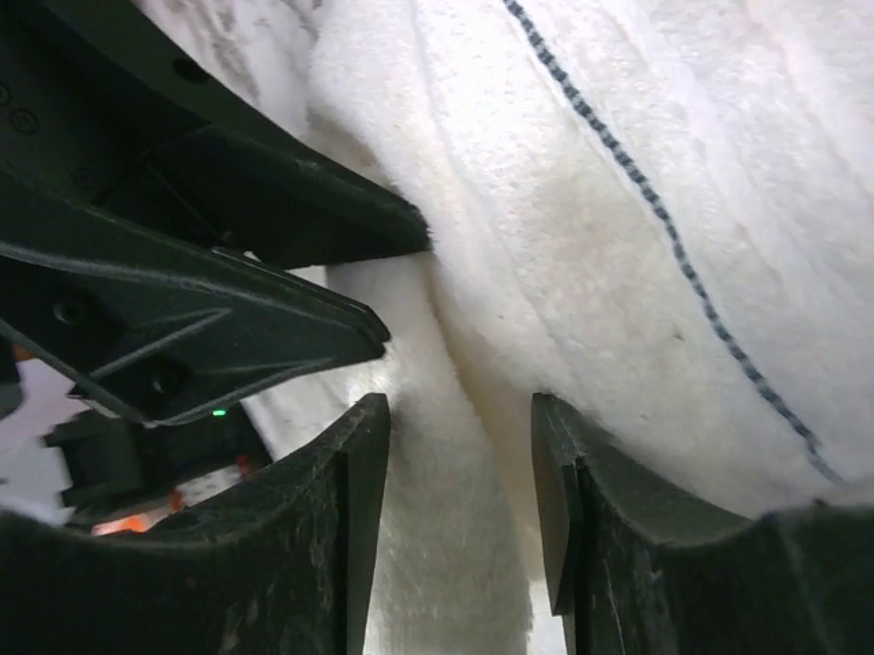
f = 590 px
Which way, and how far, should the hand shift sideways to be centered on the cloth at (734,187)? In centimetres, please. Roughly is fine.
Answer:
5 cm right.
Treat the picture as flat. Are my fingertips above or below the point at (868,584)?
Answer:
Above.
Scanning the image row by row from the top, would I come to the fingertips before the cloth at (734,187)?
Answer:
No.
